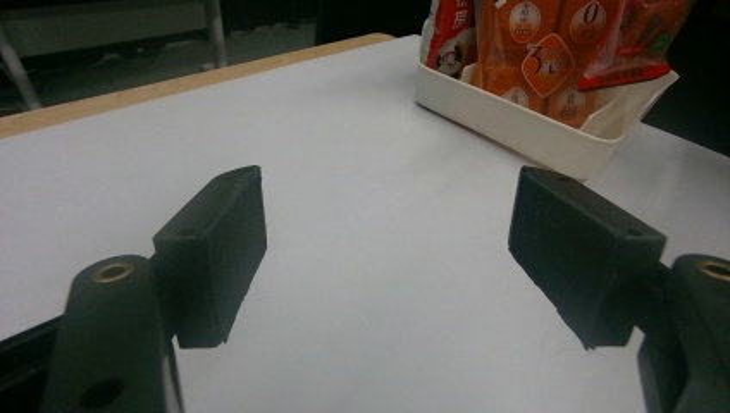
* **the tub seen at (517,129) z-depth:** 0.371 metres
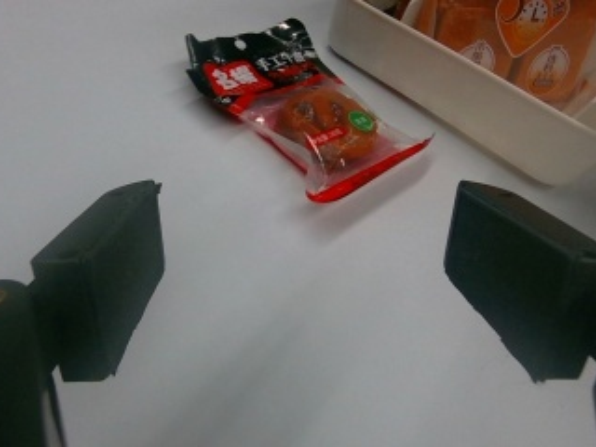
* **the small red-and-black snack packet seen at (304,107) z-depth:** 0.245 metres
